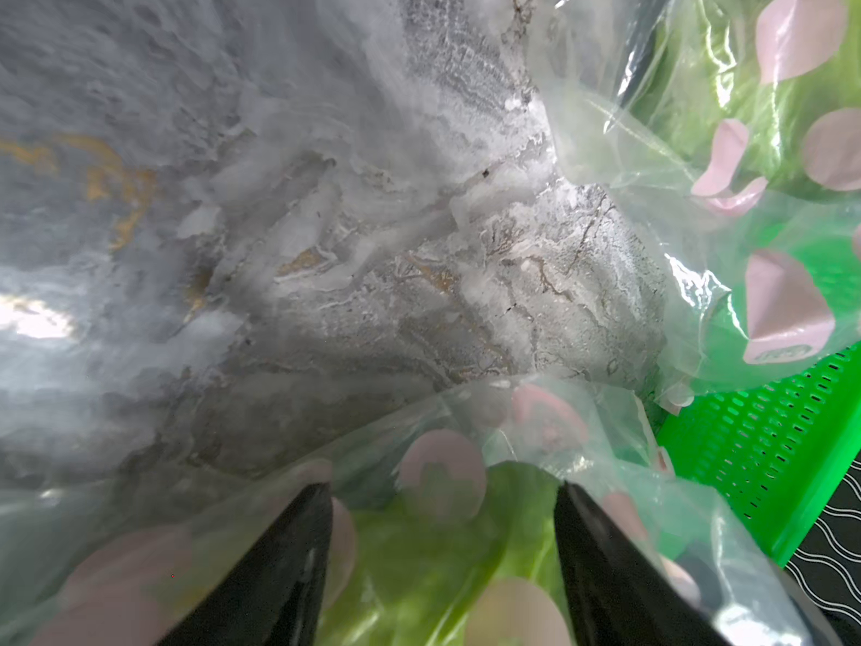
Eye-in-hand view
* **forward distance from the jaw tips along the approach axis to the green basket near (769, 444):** 11.8 cm
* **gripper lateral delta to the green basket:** 21.9 cm to the right
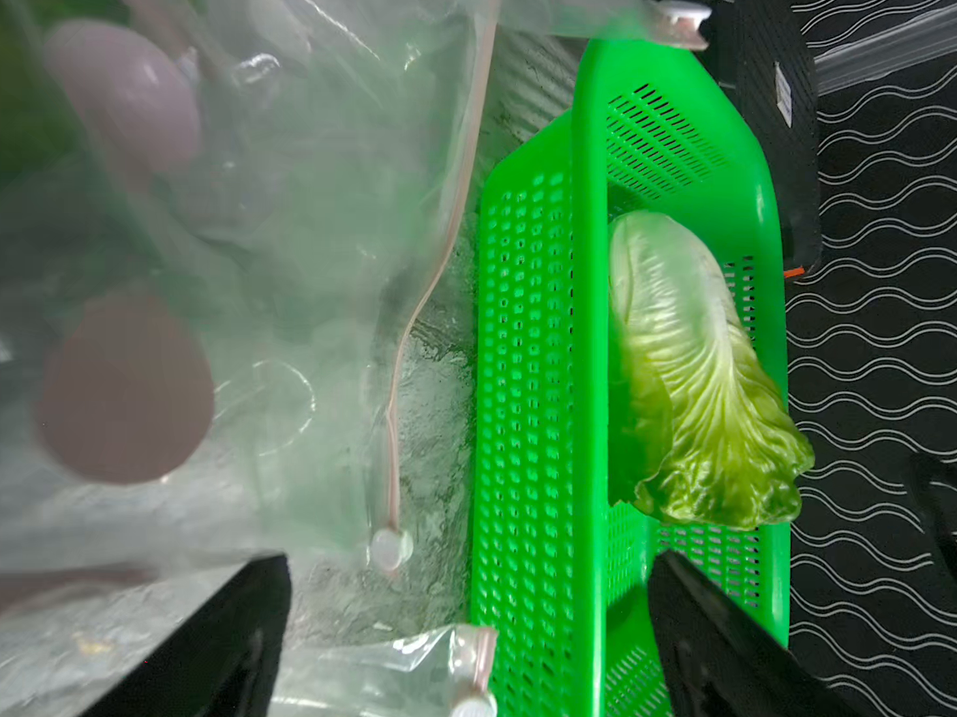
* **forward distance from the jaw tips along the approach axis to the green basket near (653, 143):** 21.7 cm
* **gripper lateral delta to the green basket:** 10.8 cm to the right
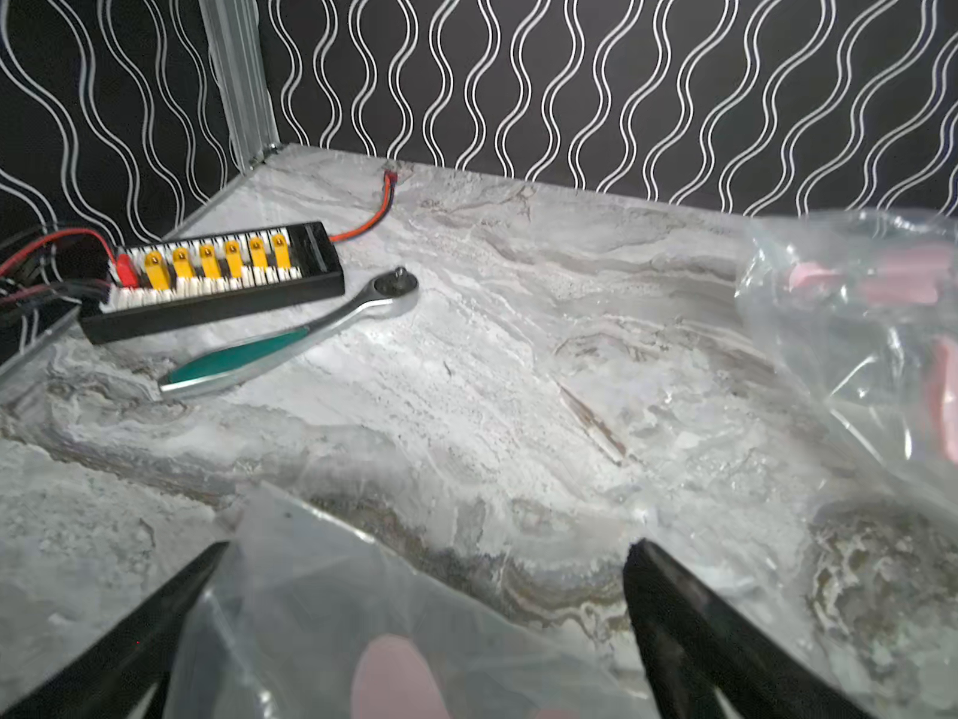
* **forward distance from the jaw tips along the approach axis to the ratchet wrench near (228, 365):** 11.1 cm
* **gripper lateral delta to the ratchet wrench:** 10.4 cm to the left
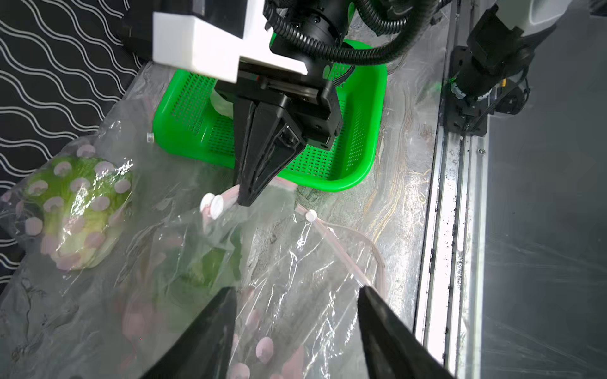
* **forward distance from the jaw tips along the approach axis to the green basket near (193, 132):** 35.5 cm
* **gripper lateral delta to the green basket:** 21.1 cm to the left
